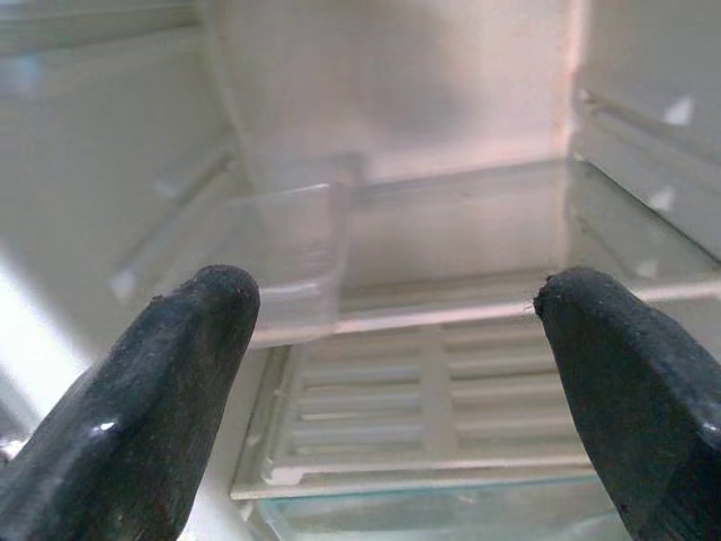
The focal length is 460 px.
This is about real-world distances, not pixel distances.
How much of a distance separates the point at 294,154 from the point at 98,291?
0.886 ft

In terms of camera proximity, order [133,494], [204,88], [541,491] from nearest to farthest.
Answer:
[133,494], [541,491], [204,88]

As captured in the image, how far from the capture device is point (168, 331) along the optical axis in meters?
0.067

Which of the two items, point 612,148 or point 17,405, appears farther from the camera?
point 612,148

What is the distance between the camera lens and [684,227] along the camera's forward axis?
1.012 feet

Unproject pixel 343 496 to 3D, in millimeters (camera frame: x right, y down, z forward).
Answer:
(-14, 186, 370)

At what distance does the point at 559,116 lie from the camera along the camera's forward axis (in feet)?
1.450

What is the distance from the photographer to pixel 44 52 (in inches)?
9.84

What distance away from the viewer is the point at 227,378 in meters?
0.088

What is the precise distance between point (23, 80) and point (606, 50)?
0.409 m

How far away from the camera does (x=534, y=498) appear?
35.3 cm

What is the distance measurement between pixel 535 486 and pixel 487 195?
0.284m

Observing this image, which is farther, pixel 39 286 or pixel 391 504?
pixel 391 504

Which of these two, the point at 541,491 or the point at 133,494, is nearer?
the point at 133,494

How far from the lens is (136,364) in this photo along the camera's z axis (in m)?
0.062

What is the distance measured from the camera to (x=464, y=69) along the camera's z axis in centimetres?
42.8

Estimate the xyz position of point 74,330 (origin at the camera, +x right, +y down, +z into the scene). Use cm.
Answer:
(-15.8, 3.5, 25.3)

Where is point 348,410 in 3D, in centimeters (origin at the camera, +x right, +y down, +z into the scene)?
(-1.1, 13.6, 43.4)

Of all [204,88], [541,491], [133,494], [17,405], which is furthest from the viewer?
[204,88]

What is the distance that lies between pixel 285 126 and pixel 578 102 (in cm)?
28.7

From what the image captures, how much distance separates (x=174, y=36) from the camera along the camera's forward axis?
0.398 meters

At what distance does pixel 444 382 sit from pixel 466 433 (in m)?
0.060

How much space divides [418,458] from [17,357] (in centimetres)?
28.9
